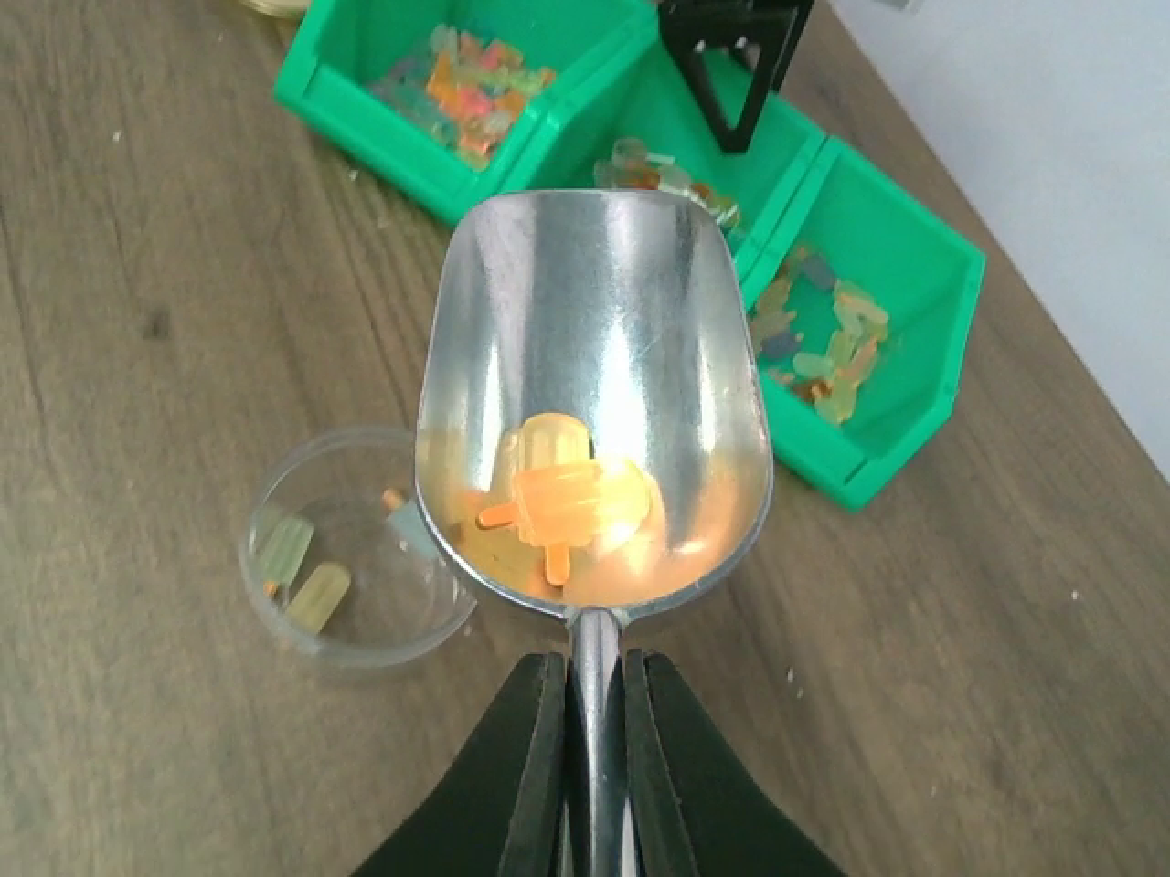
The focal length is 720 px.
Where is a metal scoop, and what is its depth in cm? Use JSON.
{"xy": [591, 309], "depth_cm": 13.3}
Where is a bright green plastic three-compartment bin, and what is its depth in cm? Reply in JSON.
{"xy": [807, 190], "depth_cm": 38.4}
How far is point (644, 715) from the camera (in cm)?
7.3
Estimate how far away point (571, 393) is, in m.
0.125
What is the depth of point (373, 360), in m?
0.337
